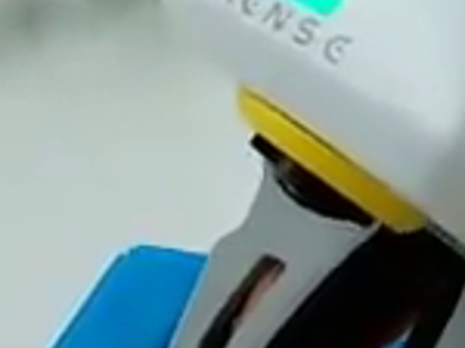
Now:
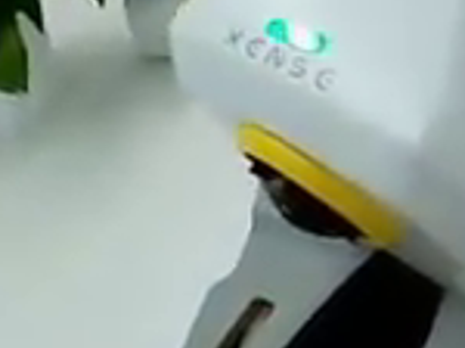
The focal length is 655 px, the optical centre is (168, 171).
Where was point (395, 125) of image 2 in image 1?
moved
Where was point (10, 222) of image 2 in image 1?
[82, 82]
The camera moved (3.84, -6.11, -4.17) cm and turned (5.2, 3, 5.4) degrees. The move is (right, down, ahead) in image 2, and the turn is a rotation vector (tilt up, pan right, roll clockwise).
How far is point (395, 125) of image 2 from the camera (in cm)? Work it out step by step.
Same point in image 1: it moved, so can't triangulate
Depth ≈ 6.6 cm
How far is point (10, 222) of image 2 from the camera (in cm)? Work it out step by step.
Same point in image 1: (82, 82)
Lens distortion: small
Corrected for the turn = (82, 82) rotated by (-5.2, -3, -5.4) degrees = (42, 151)
Parallax in y = 151 - 222 = -71 px
Pixels from centre = 151 - 171 = -20 px
Depth = (focal length × move down - pixels from centre × move ahead) / parallax = (655 × (-6.11) - (-20) × (-4.17)) / (-71) = (-4002.05 - 83.4) / (-71) = -4085.45 / (-71) = 57.5 cm
